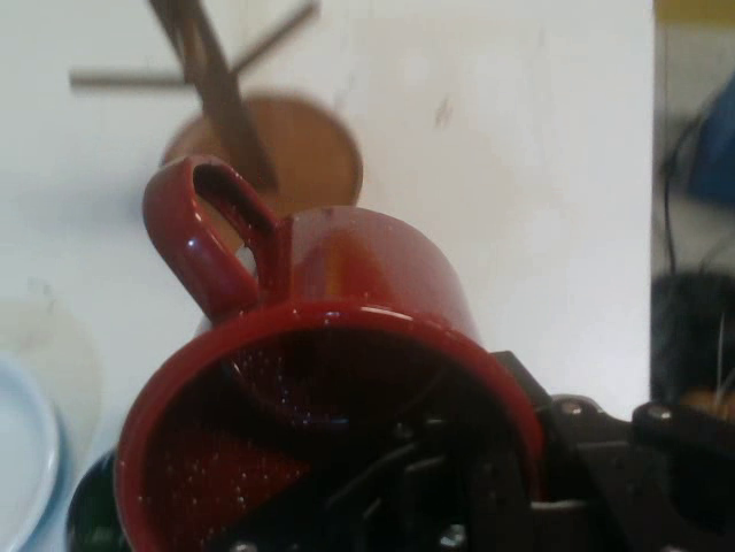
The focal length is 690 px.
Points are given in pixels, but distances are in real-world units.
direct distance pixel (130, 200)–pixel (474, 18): 30.9 cm
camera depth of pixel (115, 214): 52.2 cm
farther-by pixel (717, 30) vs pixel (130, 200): 67.1 cm
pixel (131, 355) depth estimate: 48.2 cm
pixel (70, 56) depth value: 57.7 cm
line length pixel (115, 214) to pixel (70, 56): 15.6 cm
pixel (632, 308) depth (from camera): 47.4 cm
